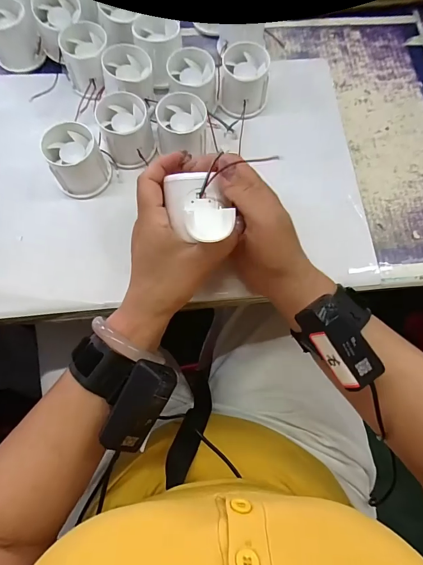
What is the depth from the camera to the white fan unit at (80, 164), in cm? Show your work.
Edges: (57, 123), (94, 196)
Actual size across the line of sight ≈ 8.2 cm
Size in the image = sqrt((94 - 57)^2 + (196 - 123)^2) = 82 px
Focal length ≈ 340 px
Distance = focal length * actual size / size in the image = 340 * 8.2 / 82 = 34.0 cm
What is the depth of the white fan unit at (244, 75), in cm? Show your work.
Edges: (247, 41), (239, 117)
Actual size across the line of sight ≈ 8.5 cm
Size in the image = sqrt((247 - 239)^2 + (117 - 41)^2) = 76 px
Distance = focal length * actual size / size in the image = 340 * 8.5 / 76 = 38.0 cm
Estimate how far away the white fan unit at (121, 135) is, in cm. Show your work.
Edges: (114, 92), (138, 168)
Actual size across the line of sight ≈ 8.3 cm
Size in the image = sqrt((138 - 114)^2 + (168 - 92)^2) = 80 px
Distance = focal length * actual size / size in the image = 340 * 8.3 / 80 = 35.3 cm
